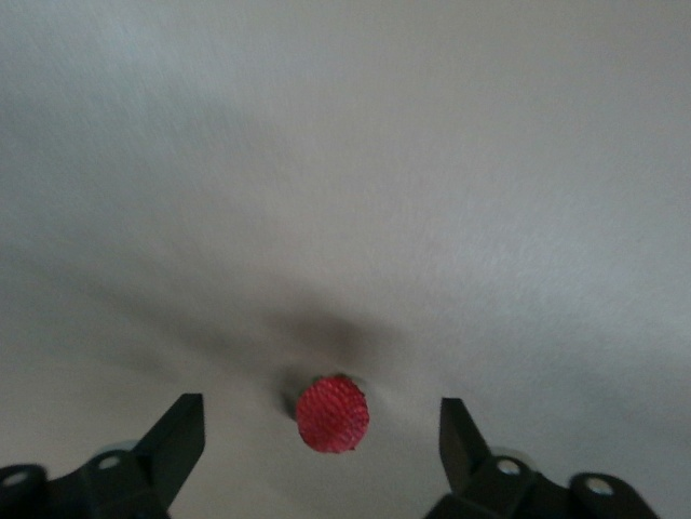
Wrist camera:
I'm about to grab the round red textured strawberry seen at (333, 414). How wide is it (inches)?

1.1

